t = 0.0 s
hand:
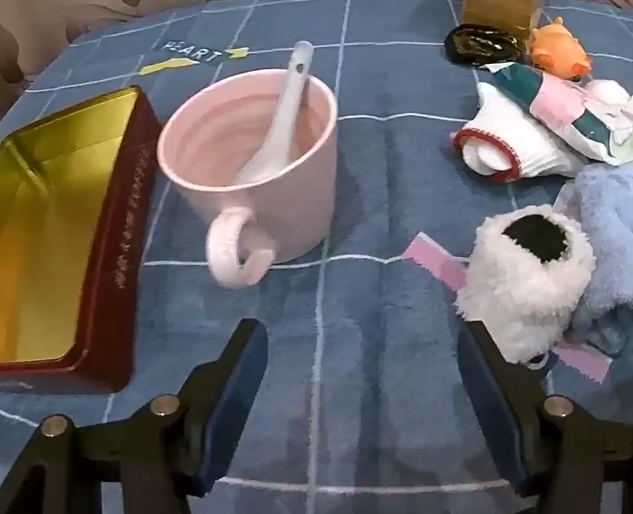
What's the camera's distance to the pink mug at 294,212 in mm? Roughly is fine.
197
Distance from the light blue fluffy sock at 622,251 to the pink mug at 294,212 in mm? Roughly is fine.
166
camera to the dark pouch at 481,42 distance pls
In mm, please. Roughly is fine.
304
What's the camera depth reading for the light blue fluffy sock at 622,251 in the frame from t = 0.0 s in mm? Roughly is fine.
154
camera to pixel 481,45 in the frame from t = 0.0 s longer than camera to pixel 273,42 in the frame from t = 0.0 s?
Nope
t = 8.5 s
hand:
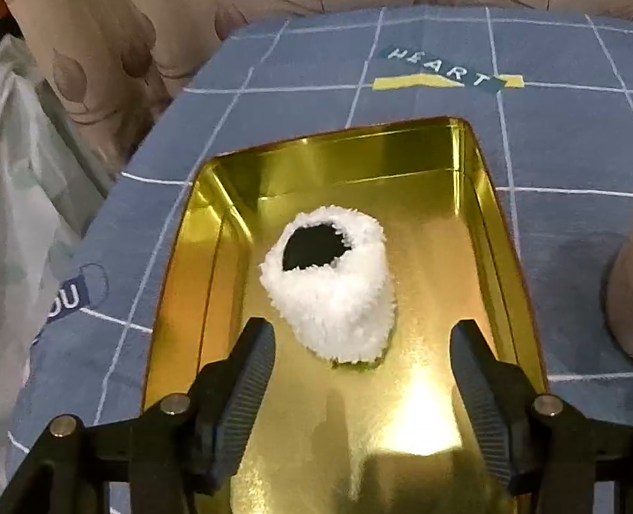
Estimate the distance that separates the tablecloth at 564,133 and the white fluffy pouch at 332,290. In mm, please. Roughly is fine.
217
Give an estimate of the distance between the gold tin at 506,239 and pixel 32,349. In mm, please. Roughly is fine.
344
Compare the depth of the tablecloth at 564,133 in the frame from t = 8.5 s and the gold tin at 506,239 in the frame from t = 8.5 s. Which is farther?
tablecloth
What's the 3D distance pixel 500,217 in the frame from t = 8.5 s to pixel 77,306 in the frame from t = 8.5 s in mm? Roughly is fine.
295
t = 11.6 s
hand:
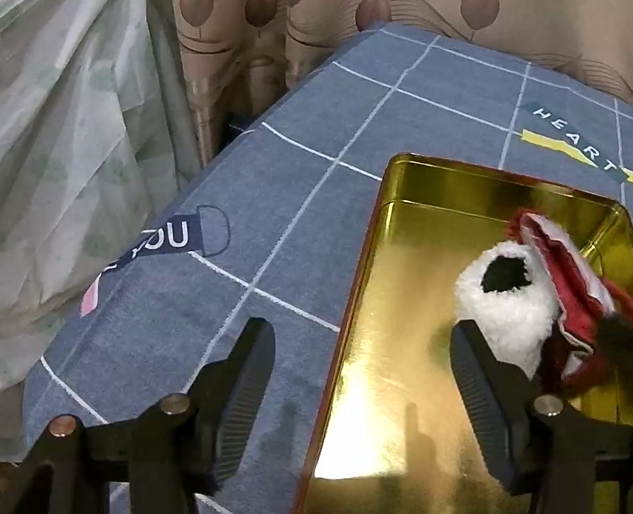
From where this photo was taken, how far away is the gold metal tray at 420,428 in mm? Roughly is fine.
196
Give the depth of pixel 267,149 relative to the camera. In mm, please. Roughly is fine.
312
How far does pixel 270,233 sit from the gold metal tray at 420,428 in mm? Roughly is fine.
158
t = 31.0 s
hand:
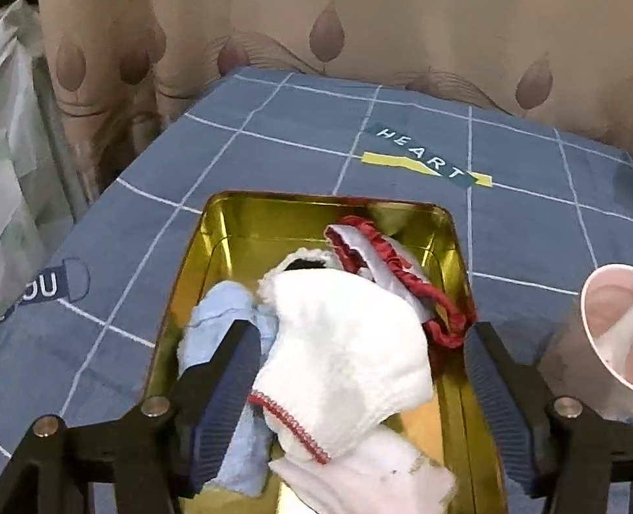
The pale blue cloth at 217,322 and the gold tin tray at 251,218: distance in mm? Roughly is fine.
109
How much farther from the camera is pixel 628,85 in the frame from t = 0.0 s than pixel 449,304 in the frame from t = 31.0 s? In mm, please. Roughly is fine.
51
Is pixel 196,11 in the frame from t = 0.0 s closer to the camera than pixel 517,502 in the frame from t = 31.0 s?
Nope
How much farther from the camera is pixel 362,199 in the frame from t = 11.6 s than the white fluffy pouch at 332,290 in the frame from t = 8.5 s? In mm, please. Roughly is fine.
108
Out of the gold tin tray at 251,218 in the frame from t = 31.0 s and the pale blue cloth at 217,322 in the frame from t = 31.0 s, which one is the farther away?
gold tin tray
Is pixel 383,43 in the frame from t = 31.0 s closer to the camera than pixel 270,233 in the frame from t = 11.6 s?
Nope
